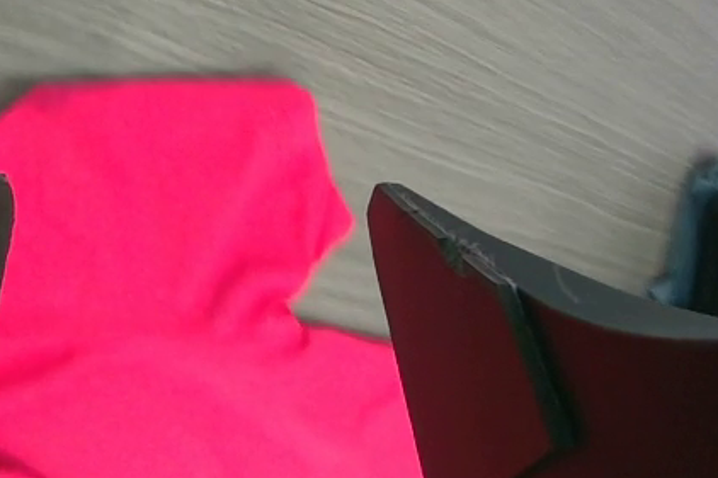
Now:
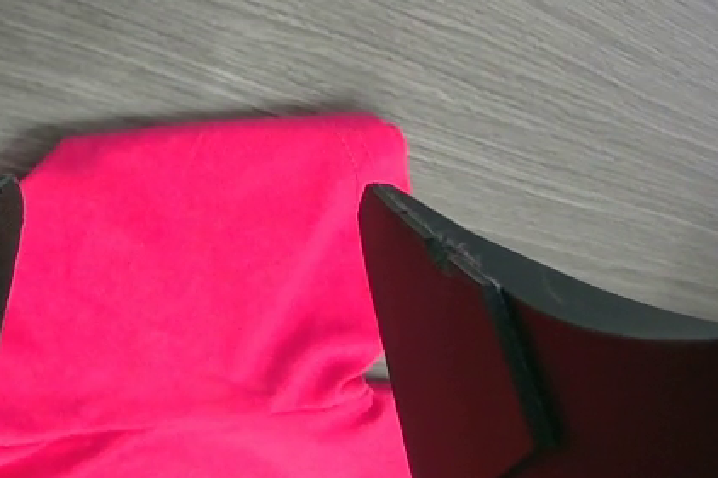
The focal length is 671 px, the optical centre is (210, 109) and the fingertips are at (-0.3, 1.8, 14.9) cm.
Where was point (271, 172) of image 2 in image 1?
[207, 125]
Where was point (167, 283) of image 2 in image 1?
[122, 212]
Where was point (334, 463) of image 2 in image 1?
[269, 390]
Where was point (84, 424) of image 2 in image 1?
[51, 335]
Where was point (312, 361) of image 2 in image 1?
[245, 289]
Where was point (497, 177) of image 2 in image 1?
[398, 144]
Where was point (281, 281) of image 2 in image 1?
[218, 218]
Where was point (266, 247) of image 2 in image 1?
[204, 188]
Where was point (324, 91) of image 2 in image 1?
[246, 60]
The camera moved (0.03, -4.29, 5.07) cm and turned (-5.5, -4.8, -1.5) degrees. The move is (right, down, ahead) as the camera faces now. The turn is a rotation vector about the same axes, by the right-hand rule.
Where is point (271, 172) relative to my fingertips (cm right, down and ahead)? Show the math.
Same point in image 1: (207, 125)
Lens distortion: small
With the camera's turn undone = (207, 125) rotated by (5.5, 4.8, 1.5) degrees = (264, 61)
Shift in y = 61 - 172 = -111 px
Pixels from centre = 61 - 109 = -48 px
Depth = (focal length · move down - pixels from centre · move ahead) / shift = (671 · (-4.29) - (-48) · 5.07) / (-111) = (-2878.59 - (-243.36)) / (-111) = -2635.23 / (-111) = 23.7 cm
Right of the camera = (x - centre x) · depth / focal length = (271 - 210) · 23.7 / 671 = 2.2 cm
Down from the camera = (y - centre y) · depth / focal length = (172 - 109) · 23.7 / 671 = 2.2 cm
From the fingertips = (right, down, depth) - fingertips = (2.2, 2.2, 23.7) - (-0.3, 1.8, 14.9) = (2.5, 0.4, 8.8) cm
Between the fingers? no
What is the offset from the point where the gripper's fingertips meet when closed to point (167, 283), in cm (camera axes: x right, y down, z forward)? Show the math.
Same point in image 1: (122, 212)
Lens distortion: small
With the camera's turn undone = (122, 212) rotated by (5.5, 4.8, 1.5) degrees = (178, 145)
Shift in y = 145 - 283 = -138 px
Pixels from centre = 145 - 109 = 36 px
Depth = (focal length · move down - pixels from centre · move ahead) / shift = (671 · (-4.29) - 36 · 5.07) / (-138) = (-2878.59 - 182.52) / (-138) = -3061.11 / (-138) = 22.2 cm
Right of the camera = (x - centre x) · depth / focal length = (167 - 210) · 22.2 / 671 = -1.4 cm
Down from the camera = (y - centre y) · depth / focal length = (283 - 109) · 22.2 / 671 = 5.8 cm
From the fingertips = (right, down, depth) - fingertips = (-1.4, 5.8, 22.2) - (-0.3, 1.8, 14.9) = (-1.1, 4.0, 7.3) cm
Between the fingers? no
